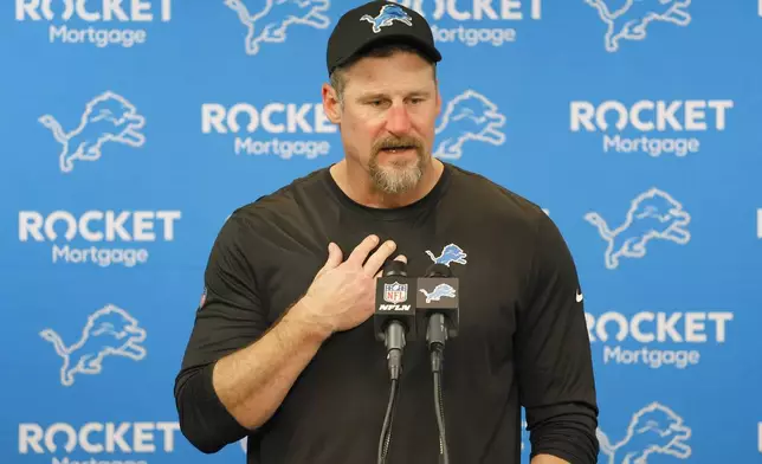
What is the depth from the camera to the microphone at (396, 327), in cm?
554.1
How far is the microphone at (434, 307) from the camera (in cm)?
553.1
